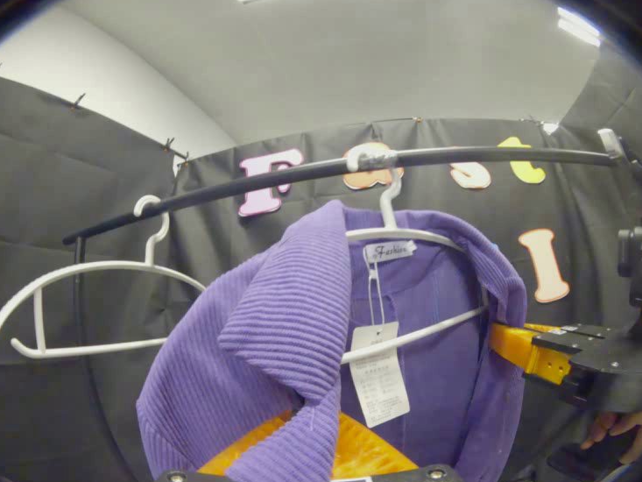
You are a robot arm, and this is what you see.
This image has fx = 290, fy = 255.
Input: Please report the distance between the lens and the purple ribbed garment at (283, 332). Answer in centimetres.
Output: Depth: 10.3cm.
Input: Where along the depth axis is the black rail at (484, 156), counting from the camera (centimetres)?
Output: 25.1cm, roughly.
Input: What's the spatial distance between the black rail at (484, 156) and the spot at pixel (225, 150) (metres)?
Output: That's roughly 1.238m.
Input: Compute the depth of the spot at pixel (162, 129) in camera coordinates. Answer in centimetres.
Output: It's roughly 163.6cm from the lens.
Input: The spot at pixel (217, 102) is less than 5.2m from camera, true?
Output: Yes
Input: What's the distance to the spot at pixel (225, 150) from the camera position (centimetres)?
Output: The camera is 124.0cm from the spot at pixel (225, 150).
